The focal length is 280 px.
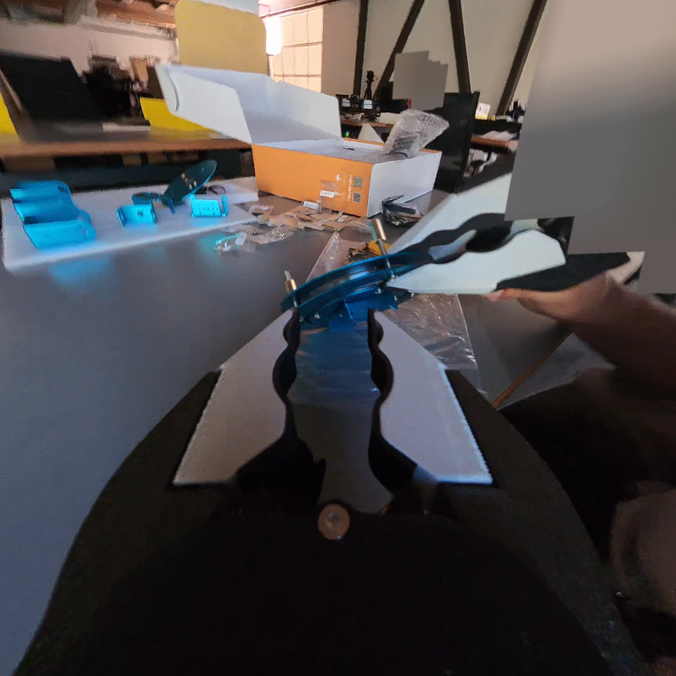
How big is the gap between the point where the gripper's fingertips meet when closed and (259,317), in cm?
14.8

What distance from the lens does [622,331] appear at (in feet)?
0.826

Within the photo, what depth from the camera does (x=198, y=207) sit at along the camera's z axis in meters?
0.457

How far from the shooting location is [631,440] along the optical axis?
310 millimetres

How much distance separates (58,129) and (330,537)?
1.746 metres

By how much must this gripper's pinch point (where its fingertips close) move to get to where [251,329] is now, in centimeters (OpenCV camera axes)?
(-8.0, 0.7, 11.0)

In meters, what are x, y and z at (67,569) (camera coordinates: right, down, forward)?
(-0.046, 0.040, 0.049)

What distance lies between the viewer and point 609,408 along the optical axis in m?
0.326

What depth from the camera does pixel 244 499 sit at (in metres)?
0.065

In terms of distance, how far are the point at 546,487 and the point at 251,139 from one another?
749 millimetres

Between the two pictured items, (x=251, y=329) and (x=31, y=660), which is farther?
(x=251, y=329)

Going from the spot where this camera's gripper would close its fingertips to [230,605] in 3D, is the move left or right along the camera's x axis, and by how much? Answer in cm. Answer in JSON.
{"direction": "left", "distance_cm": 1.6}

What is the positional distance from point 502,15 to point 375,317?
7249 mm

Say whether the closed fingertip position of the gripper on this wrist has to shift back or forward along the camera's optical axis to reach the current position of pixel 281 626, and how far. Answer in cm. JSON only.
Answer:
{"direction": "back", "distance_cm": 11.3}

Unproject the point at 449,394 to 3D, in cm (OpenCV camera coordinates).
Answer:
(3.3, 1.7, 8.4)

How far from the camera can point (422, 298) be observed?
1.060ft

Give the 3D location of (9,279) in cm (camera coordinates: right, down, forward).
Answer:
(-35.1, -6.3, 30.4)

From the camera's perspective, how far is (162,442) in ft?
0.229

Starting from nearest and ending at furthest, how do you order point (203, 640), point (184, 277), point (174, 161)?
point (203, 640) < point (184, 277) < point (174, 161)

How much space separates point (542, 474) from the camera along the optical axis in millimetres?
64

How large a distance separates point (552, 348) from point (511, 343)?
0.038 meters

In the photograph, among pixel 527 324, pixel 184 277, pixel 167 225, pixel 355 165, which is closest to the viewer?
pixel 527 324

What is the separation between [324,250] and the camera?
395 mm

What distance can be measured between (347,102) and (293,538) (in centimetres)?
647.5

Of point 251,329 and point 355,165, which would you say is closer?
point 251,329

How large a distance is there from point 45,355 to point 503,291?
0.377 meters
